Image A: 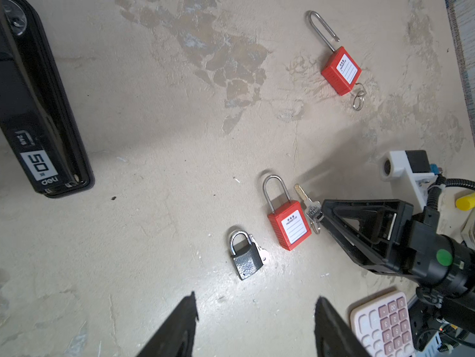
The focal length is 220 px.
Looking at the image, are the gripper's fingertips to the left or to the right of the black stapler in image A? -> right
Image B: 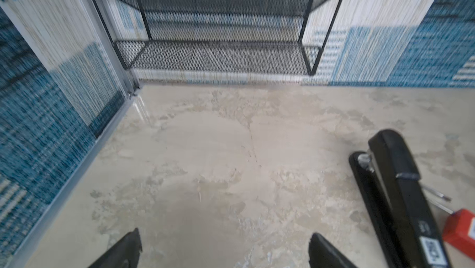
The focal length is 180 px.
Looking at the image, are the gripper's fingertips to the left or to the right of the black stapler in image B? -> left
